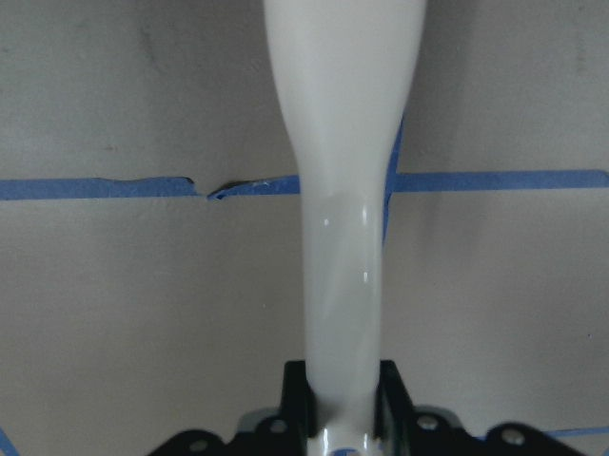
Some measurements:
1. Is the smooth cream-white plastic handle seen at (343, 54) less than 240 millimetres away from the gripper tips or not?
Yes.
